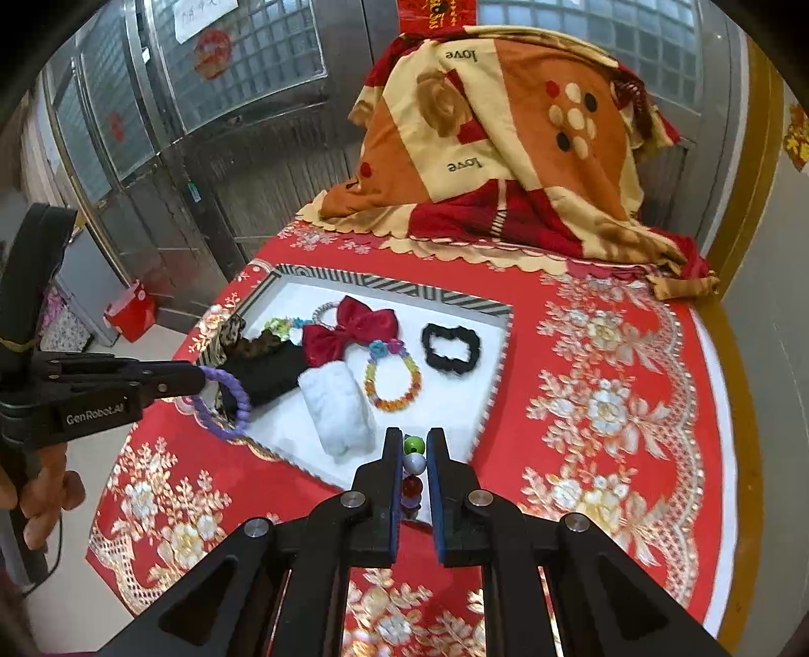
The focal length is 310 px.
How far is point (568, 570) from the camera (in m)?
0.05
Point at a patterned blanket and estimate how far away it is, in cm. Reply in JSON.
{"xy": [504, 140], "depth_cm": 39.3}
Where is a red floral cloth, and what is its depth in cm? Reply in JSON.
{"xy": [602, 423], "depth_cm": 25.7}
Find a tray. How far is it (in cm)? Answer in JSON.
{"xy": [453, 402], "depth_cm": 28.9}
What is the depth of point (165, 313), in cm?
181.2
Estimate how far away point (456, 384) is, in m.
0.30
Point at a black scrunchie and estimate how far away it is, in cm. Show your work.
Pixel: (442, 363)
Opposite edges: (423, 347), (479, 352)
Apparent size = √((479 - 423)² + (352 - 347)²) = 56 px
Physical size ≈ 5.8 cm
Distance = focal length × physical size / apparent size = 310 × 5.8 / 56 = 32.1 cm
